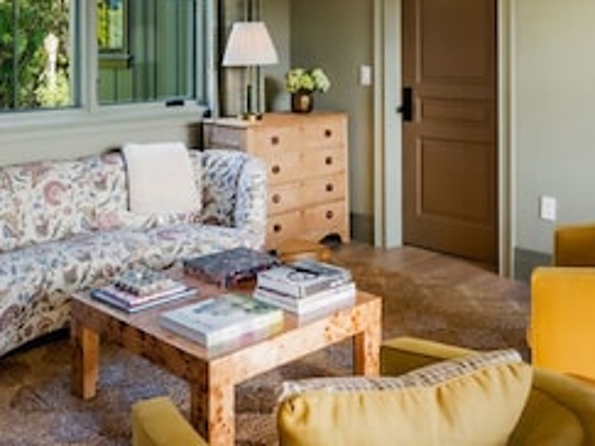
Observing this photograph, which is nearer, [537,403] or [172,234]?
[537,403]

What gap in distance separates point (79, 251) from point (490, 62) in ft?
8.50

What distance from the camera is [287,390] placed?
4.30ft

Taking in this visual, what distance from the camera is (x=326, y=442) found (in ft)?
4.11

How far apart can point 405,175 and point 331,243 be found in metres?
0.64

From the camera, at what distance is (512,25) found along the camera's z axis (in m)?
4.45

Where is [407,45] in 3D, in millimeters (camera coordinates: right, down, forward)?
(689, -1120, 5157)

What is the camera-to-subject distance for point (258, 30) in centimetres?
485

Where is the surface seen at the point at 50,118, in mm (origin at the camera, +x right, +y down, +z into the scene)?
(-1323, -555, 4322)

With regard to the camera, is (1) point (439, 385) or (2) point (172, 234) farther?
(2) point (172, 234)

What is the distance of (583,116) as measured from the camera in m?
4.30

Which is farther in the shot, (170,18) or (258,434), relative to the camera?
(170,18)

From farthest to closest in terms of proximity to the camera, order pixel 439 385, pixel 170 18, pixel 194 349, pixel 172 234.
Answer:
pixel 170 18 → pixel 172 234 → pixel 194 349 → pixel 439 385

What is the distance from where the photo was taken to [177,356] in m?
2.50

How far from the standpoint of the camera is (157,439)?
139 cm

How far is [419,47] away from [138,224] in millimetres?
2102

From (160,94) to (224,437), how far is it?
292 centimetres

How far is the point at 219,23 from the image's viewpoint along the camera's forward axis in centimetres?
495

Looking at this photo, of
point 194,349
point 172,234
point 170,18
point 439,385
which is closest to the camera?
point 439,385

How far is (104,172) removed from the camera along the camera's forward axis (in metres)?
4.18

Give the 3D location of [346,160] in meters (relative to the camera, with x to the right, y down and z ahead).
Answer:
(0.31, -0.41, 5.36)

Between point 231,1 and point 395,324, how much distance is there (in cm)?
223

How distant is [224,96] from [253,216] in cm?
103
